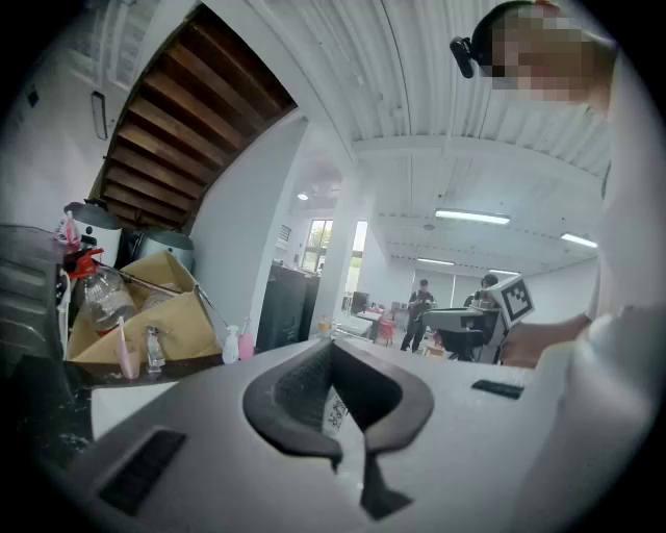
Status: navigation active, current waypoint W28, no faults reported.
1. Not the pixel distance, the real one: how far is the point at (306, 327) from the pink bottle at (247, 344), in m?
approx. 1.18 metres
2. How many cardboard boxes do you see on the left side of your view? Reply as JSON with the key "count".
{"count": 1}
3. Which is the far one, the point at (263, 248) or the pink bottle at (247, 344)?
the point at (263, 248)
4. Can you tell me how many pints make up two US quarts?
Four US pints
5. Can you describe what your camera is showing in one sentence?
A fisheye view over a pale tabletop shows black gripper-like jaws in front, a cardboard box with a spray bottle on the left, stairs overhead, and people in a bright white room.
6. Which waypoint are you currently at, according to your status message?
I am currently at waypoint W28.
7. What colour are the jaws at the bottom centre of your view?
Black or dark grey
